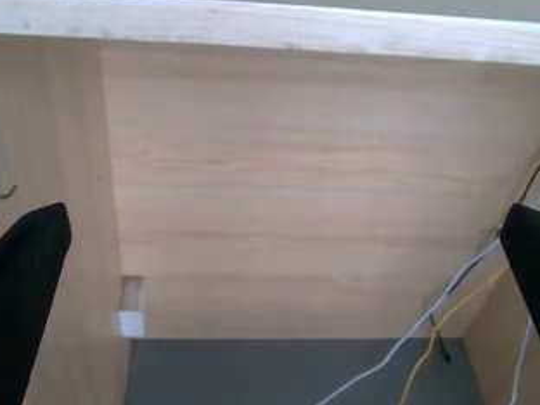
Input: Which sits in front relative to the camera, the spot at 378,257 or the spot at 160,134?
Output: Looking at the spot at 378,257 and the spot at 160,134, the camera sits closer to the spot at 160,134.
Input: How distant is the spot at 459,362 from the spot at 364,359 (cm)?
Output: The Euclidean distance from the spot at 364,359 to the spot at 459,362 measures 19.3 centimeters.
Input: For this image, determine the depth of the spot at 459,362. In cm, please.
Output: The z-distance from the camera to the spot at 459,362 is 111.6 centimeters.
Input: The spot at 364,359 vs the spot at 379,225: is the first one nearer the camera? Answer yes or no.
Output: no
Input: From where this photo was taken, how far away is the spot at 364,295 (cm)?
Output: In this image, the depth of the spot at 364,295 is roughly 104.9 centimeters.
